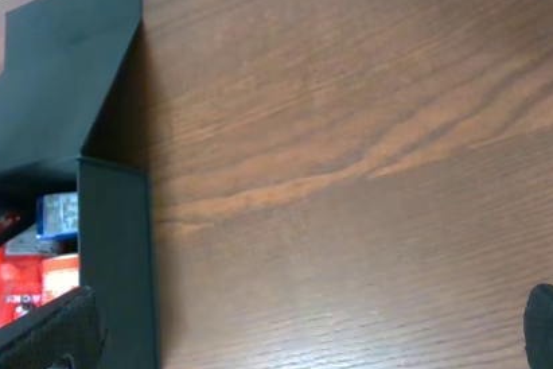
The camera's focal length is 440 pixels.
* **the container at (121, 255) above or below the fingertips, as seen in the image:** Above
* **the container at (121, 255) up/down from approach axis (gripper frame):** Down 15 centimetres
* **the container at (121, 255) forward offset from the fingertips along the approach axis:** 22 centimetres
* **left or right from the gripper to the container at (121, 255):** Left
